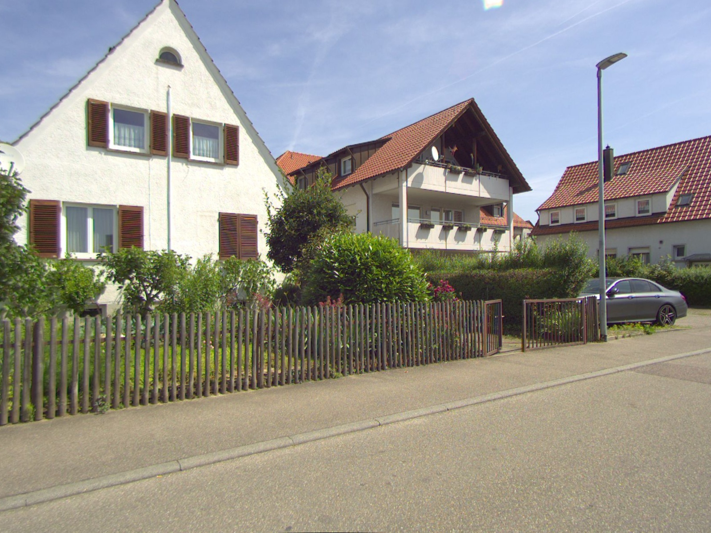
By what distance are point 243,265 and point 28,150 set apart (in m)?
6.25

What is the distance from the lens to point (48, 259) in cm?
1066

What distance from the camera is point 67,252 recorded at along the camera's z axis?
10.8m

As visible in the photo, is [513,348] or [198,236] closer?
[513,348]

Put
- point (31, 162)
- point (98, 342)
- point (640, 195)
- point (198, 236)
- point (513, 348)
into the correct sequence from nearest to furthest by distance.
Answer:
1. point (98, 342)
2. point (513, 348)
3. point (31, 162)
4. point (198, 236)
5. point (640, 195)

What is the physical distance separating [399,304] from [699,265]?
21.6 m

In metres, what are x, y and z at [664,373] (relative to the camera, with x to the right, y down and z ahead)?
(4.86, 1.62, 7.14)

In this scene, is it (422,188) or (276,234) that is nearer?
(276,234)

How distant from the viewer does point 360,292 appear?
24.6 ft

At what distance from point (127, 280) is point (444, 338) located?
8.90 metres

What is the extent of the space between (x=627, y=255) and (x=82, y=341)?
29.4 m

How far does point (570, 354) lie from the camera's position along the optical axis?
324 inches

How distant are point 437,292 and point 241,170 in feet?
23.5

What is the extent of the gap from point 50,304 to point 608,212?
31.3 m

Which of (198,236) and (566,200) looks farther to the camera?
(566,200)

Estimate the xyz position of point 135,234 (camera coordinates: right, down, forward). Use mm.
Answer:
(-6093, -850, 11831)

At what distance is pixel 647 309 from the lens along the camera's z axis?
527 inches

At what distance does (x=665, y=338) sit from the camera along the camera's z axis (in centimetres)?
1060

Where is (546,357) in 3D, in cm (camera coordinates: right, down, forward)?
(338, 156, 794)

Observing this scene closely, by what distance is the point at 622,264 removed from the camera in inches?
968

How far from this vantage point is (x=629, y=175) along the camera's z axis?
1134 inches

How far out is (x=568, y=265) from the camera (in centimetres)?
1149

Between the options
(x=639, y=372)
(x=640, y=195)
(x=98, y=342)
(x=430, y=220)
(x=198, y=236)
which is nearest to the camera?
(x=98, y=342)
